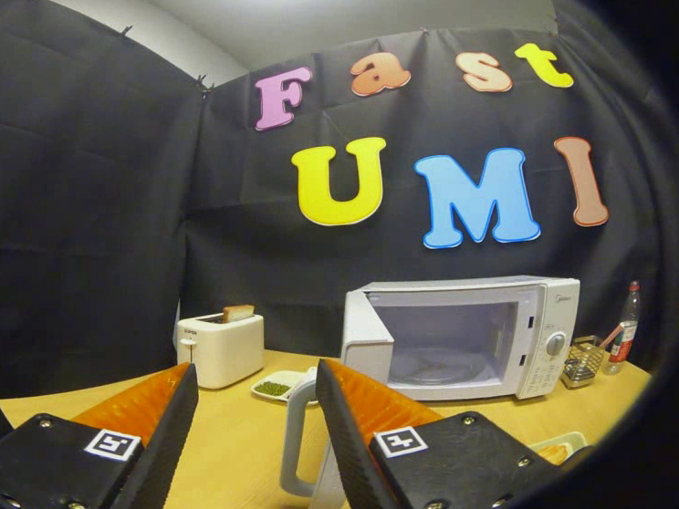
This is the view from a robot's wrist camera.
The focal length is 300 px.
Operator: What is the distance between the white toaster at (220, 347) and the spot at (243, 295), measured point to point? Round it.
Robot: 0.44 m
Operator: Quick sanity check: the wooden table at (234, 462) more than 0.1 m out from the camera?
Robot: Yes
Operator: For the white toaster at (220, 347) and the spot at (224, 77), whose distance to the camera is larger?
Robot: The spot at (224, 77)
